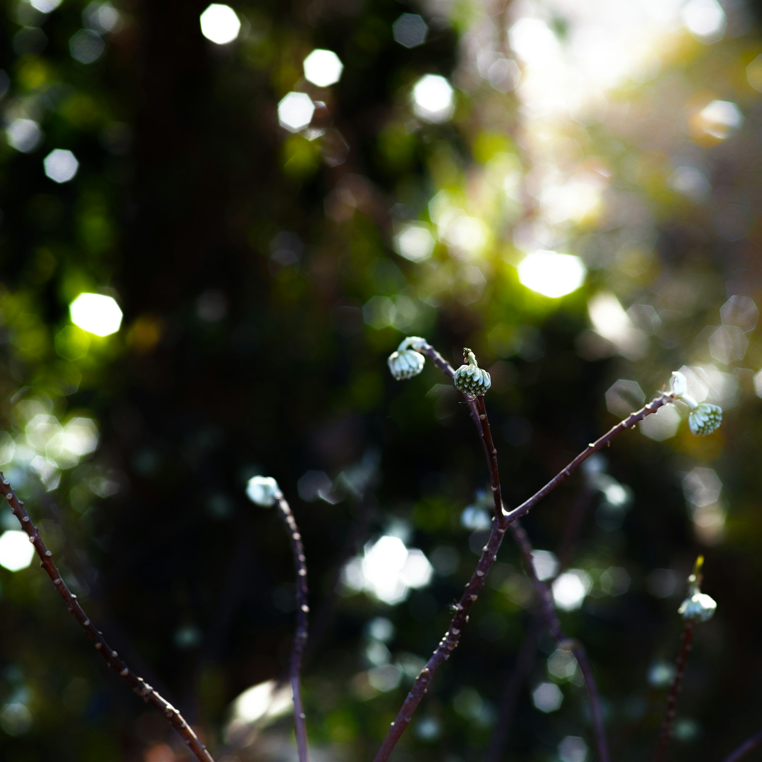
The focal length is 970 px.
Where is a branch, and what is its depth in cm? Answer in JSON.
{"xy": [584, 456], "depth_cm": 54.2}
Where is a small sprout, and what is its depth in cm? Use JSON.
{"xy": [696, 599], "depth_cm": 60.5}
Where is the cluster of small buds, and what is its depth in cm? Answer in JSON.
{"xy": [698, 411], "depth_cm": 55.8}
